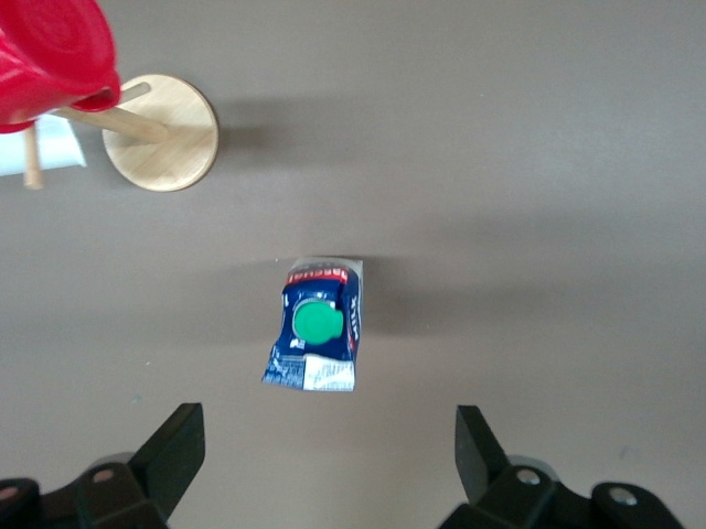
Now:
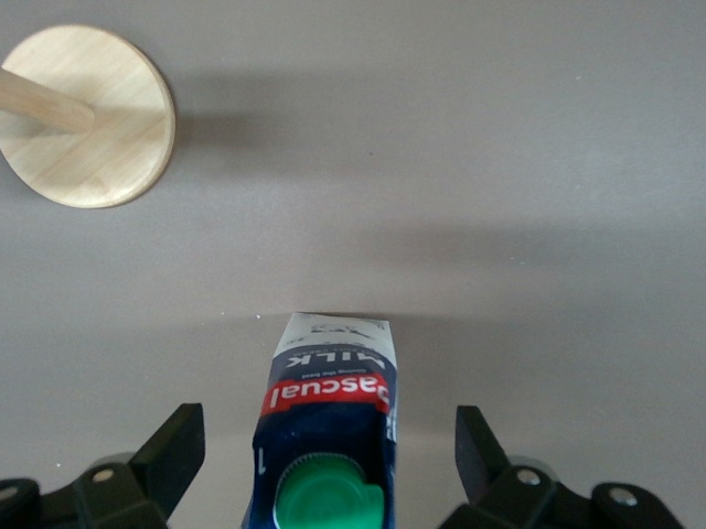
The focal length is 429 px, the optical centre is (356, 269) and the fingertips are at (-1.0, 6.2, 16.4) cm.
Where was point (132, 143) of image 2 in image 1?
[192, 148]
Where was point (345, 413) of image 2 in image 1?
[325, 285]
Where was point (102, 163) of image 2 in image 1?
[173, 162]
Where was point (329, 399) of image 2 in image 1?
[317, 277]
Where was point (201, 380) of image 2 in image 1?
[239, 303]
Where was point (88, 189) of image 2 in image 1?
[165, 178]
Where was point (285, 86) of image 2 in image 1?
[289, 107]
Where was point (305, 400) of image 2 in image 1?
[305, 278]
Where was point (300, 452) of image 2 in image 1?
[304, 299]
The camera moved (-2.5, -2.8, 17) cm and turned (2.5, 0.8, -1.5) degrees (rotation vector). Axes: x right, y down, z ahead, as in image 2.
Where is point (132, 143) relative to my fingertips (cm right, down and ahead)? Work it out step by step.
Match in image 1: (192, 148)
Lens distortion: small
With the camera's turn undone = (192, 148) rotated by (-2.5, -0.8, 1.5) degrees = (190, 163)
Parallax in x = 190 − 132 = 58 px
Pixels from centre = 190 − 356 = -166 px
Depth = (focal length × move right − pixels from centre × move ahead) / parallax = (429 × (-2.5) − (-166) × 17) / 58 = (-1072.5 − (-2822)) / 58 = 1749.5 / 58 = 30.2 cm
Right of the camera = (x − centre x) × depth / focal length = (132 − 356) × 30.2 / 429 = -15.8 cm
Down from the camera = (y − centre y) × depth / focal length = (143 − 269) × 30.2 / 429 = -8.9 cm
From the fingertips = (right, down, depth) − fingertips = (-15.8, -8.9, 30.2) − (-1.0, 6.2, 16.4) = (-14.8, -15.1, 13.8) cm
Between the fingers? no
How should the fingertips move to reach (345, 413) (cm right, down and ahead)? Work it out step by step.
Match in image 1: (325, 285)
Lens distortion: small
With the camera's turn undone = (325, 285) rotated by (-2.5, -0.8, 1.5) degrees = (318, 303)
Parallax in y = 303 − 413 = -110 px
Pixels from centre = 303 − 269 = 34 px
Depth = (focal length × move down − pixels from centre × move ahead) / parallax = (429 × (-2.8) − 34 × 17) / (-110) = (-1201.2 − 578) / (-110) = -1779.2 / (-110) = 16.2 cm
Right of the camera = (x − centre x) × depth / focal length = (345 − 356) × 16.2 / 429 = -0.4 cm
Down from the camera = (y − centre y) × depth / focal length = (413 − 269) × 16.2 / 429 = 5.4 cm
From the fingertips = (right, down, depth) − fingertips = (-0.4, 5.4, 16.2) − (-1.0, 6.2, 16.4) = (0.6, -0.8, -0.2) cm
Between the fingers? yes
